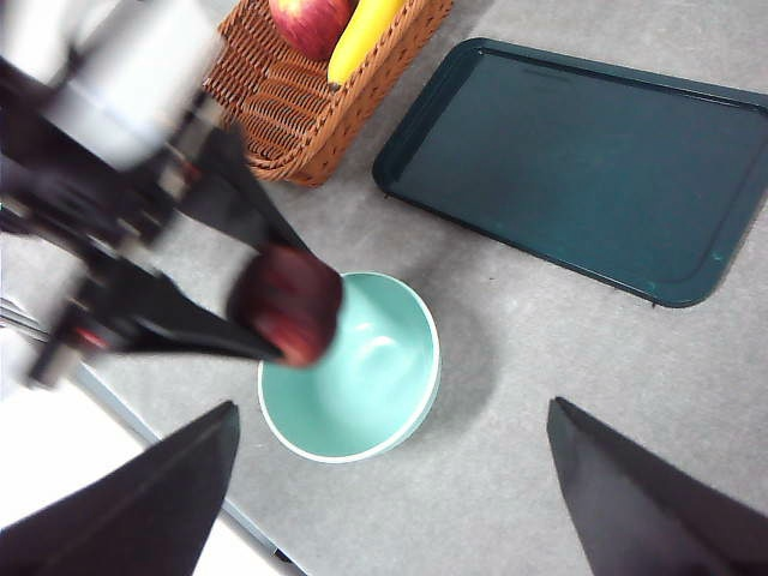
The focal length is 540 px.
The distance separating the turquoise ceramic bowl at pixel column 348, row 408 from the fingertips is twenty-six centimetres.
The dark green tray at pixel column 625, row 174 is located thirty-one centimetres from the end effector's fingertips.
